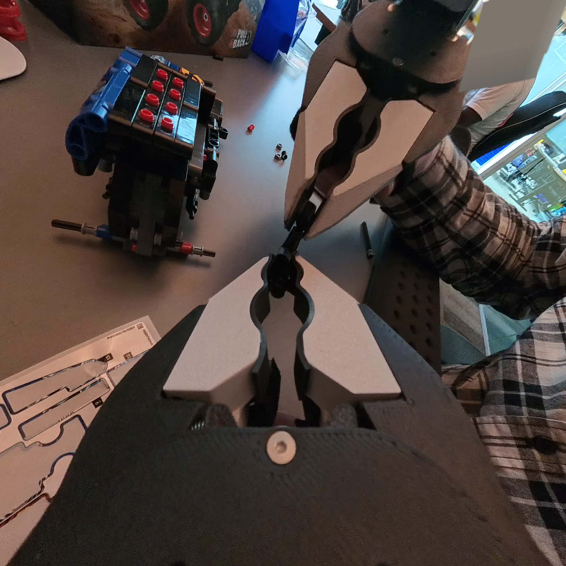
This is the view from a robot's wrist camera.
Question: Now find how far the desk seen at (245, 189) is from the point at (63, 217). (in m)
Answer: I'd say 0.150 meters.

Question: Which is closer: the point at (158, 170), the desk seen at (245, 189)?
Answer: The nearer one is the point at (158, 170).

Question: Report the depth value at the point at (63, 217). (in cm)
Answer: 15.4 centimeters or so.

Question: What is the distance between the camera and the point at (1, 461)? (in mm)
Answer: Close to 99 millimeters.

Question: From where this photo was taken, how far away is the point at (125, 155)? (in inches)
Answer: Approximately 4.7 inches.

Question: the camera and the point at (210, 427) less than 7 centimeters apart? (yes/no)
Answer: yes

